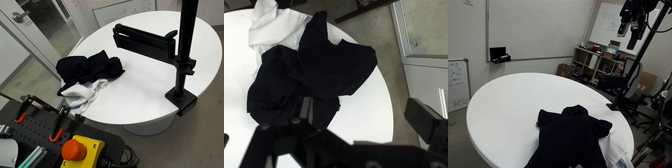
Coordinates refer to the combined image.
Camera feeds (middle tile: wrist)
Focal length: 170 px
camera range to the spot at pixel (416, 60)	131.6 cm
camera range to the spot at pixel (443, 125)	11.6 cm
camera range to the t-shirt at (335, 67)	49.1 cm
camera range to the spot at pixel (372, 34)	140.0 cm
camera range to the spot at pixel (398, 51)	148.6 cm
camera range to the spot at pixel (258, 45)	45.2 cm
